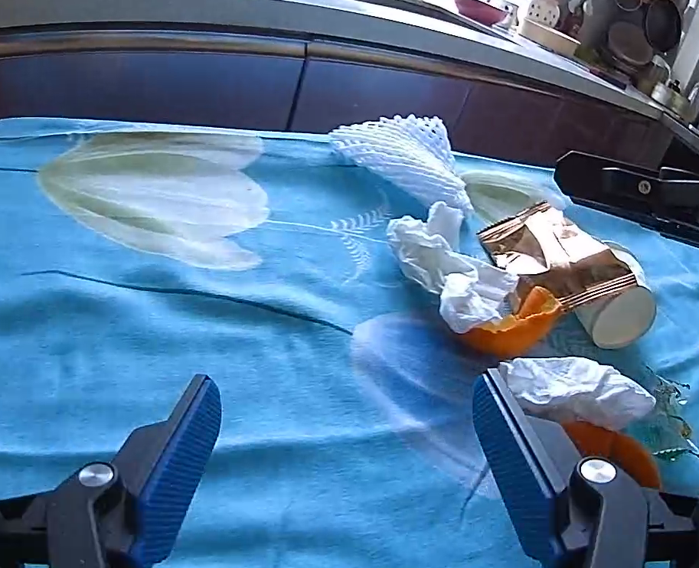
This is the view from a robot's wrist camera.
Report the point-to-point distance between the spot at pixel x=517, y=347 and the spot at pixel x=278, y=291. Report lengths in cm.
13.4 cm.
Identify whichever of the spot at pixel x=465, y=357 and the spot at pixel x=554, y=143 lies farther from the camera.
The spot at pixel x=554, y=143.
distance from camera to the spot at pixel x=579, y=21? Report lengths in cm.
147.2 cm.
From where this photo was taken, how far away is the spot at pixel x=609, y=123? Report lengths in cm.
114.3 cm.
